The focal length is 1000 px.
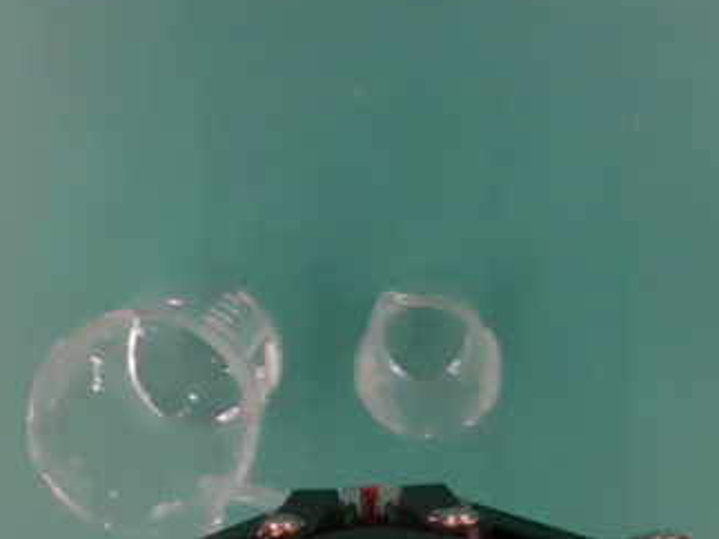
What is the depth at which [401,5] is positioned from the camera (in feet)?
1.594

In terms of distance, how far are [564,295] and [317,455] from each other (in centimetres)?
15.3

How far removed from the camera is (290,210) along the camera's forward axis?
1.659ft

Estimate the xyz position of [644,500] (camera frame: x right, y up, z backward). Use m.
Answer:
(0.149, -0.120, -0.527)

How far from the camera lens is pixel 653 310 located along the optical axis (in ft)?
1.669

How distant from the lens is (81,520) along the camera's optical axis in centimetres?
53.9

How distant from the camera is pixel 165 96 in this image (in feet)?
1.632

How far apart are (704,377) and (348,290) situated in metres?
0.188

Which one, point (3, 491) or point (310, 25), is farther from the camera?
point (3, 491)

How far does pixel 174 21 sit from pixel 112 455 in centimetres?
22.5

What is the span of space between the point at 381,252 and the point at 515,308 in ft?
0.242

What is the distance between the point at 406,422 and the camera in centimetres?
52.3

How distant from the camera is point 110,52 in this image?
1.623 ft

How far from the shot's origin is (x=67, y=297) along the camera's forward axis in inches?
20.34

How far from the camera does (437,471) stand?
528mm

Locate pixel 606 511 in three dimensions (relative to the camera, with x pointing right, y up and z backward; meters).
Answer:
(0.130, -0.126, -0.529)

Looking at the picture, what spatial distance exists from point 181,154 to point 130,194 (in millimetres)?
33

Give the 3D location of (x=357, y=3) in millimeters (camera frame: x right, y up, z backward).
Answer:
(-1, 130, -486)

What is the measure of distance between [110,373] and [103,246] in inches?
2.59
